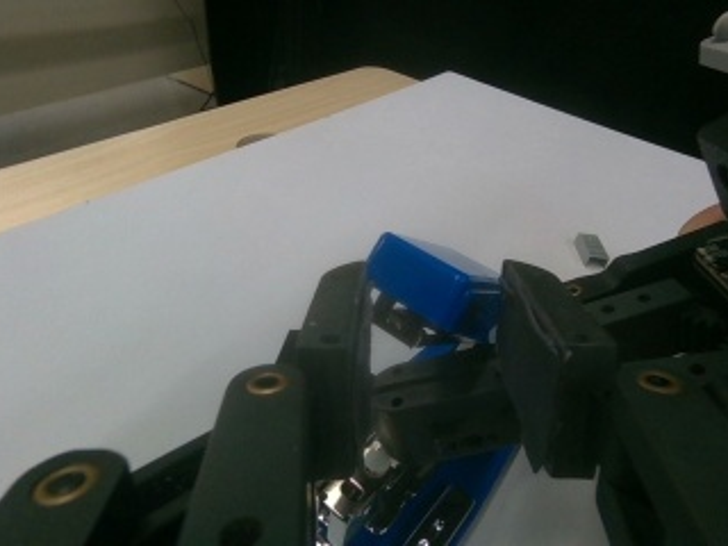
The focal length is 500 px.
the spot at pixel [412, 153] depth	37.4 centimeters
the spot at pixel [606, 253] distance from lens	28.7 centimeters
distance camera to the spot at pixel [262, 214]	29.0 centimeters
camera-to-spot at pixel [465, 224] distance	30.6 centimeters
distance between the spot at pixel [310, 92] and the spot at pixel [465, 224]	26.6 centimeters
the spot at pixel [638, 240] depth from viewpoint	31.6 centimeters
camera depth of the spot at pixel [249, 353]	21.1 centimeters
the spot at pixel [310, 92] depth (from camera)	49.4 centimeters
